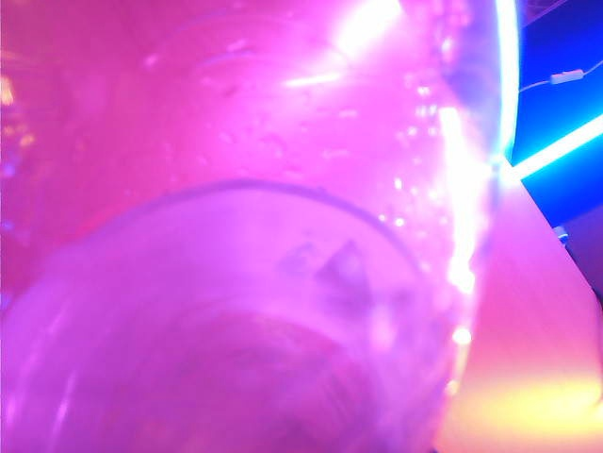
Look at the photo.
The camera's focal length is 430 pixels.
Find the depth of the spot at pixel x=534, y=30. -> 37.8 inches
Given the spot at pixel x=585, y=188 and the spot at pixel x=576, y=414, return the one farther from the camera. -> The spot at pixel x=585, y=188
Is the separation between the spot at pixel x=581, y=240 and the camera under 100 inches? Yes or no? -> Yes
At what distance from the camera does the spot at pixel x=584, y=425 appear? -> 20.1 inches
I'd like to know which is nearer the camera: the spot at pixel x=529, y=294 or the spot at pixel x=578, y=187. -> The spot at pixel x=529, y=294
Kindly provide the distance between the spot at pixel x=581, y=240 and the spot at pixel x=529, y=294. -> 26.8 inches
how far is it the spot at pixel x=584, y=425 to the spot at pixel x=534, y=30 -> 32.6 inches
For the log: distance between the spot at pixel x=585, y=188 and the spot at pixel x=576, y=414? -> 26.7 inches
